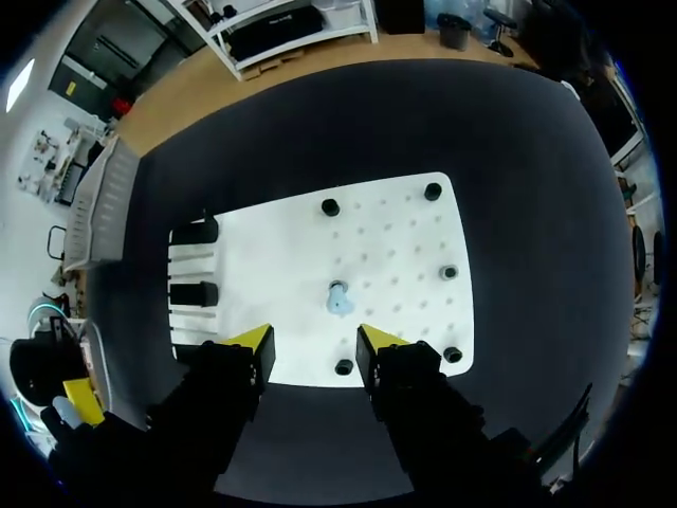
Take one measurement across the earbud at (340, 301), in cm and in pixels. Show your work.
Physical span ≈ 2.6 cm
Edges: (340, 280), (340, 315)
Span in pixels = 315 − 280 = 35 px
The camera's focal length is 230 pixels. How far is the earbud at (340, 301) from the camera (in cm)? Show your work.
Distance = focal length × physical span ÷ span in pixels = 230 × 2.6 ÷ 35 = 17.1 cm
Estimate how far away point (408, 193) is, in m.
0.163
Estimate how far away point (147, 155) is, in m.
0.308
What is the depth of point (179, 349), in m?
0.169
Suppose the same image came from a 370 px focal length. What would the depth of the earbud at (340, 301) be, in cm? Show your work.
Distance = focal length × physical span ÷ span in pixels = 370 × 2.6 ÷ 35 = 27.5 cm
